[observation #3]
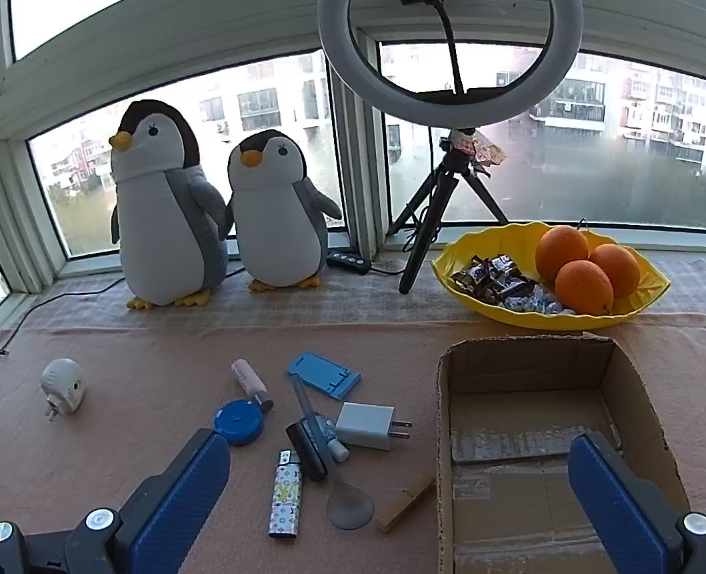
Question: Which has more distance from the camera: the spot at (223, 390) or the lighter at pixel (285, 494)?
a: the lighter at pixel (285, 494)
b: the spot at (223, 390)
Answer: b

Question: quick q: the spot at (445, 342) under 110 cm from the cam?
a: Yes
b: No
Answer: a

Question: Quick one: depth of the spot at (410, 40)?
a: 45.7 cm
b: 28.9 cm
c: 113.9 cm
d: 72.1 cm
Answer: a

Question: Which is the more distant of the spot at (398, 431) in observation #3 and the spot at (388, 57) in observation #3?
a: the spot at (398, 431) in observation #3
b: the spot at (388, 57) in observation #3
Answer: b

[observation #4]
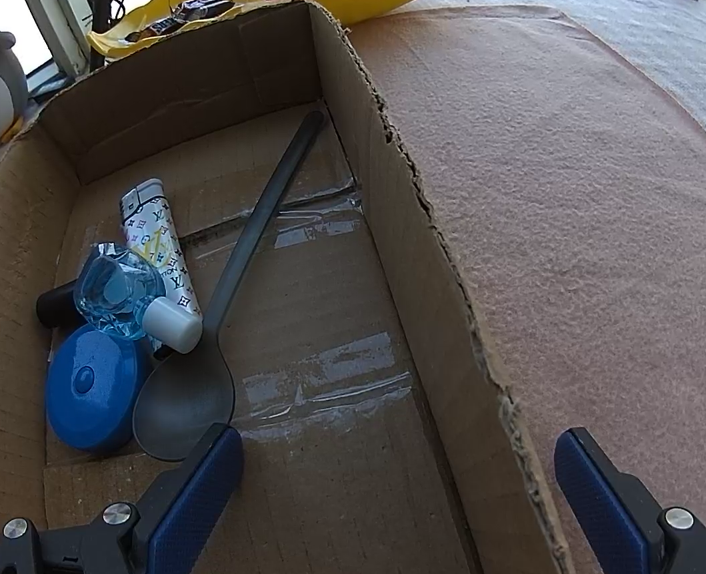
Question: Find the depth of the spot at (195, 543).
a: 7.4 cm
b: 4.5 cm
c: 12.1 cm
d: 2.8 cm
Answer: a

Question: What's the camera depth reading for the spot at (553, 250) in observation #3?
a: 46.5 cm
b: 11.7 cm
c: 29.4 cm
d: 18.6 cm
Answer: a

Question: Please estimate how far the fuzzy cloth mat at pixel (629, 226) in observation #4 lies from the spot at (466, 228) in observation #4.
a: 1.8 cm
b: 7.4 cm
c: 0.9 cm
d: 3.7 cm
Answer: b

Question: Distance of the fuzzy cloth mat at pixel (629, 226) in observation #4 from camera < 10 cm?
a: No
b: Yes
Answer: a

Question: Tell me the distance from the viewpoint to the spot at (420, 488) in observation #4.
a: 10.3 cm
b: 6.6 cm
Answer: a

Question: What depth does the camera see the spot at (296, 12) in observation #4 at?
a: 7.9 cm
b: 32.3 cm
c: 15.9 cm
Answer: c

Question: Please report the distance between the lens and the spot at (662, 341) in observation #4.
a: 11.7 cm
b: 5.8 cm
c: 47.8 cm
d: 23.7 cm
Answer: a

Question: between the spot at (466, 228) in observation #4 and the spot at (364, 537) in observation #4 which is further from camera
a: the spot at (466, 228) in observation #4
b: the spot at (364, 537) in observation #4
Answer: a

